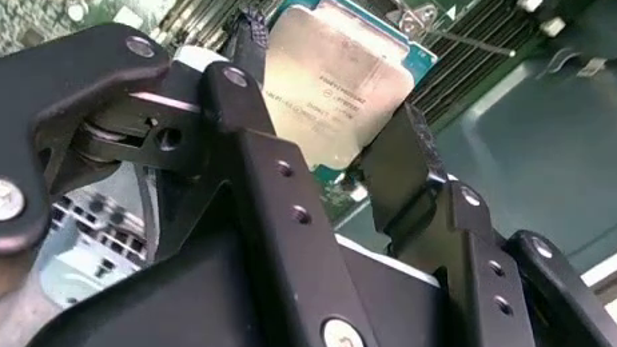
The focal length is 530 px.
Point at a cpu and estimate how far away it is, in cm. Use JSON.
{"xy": [335, 83], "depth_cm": 14.8}
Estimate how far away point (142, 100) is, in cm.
10.3
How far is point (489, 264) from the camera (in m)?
0.097
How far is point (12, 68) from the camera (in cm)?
8.6
